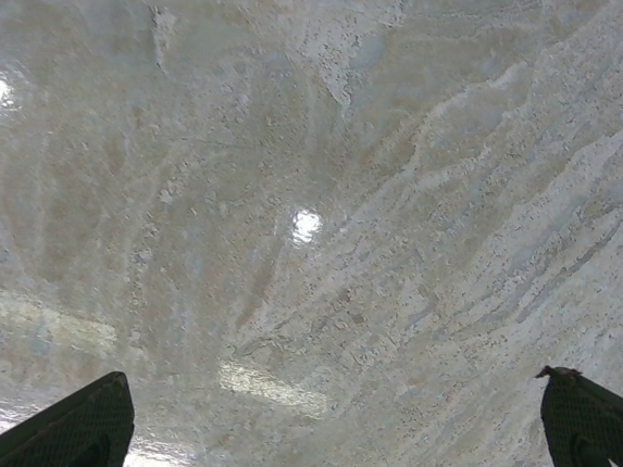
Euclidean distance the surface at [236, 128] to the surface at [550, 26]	18.1 cm
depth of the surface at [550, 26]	22.7 cm
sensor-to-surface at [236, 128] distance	18.6 cm
